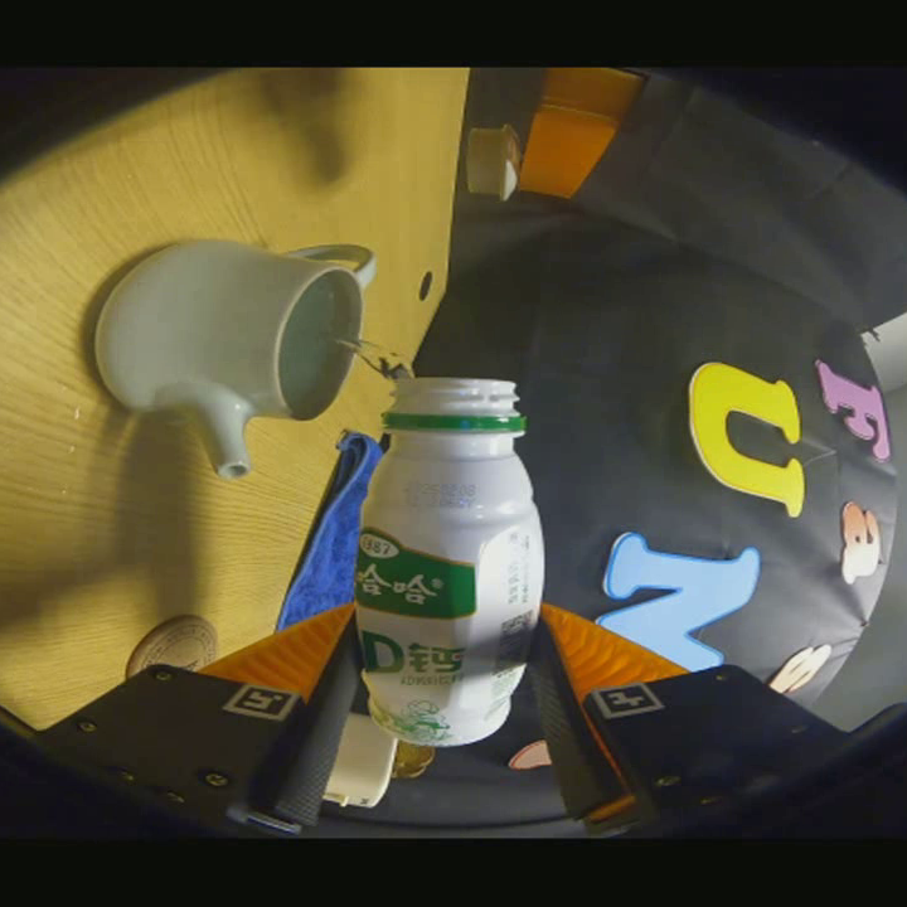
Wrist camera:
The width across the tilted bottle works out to 0.053m.
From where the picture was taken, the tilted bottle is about 0.097m away.
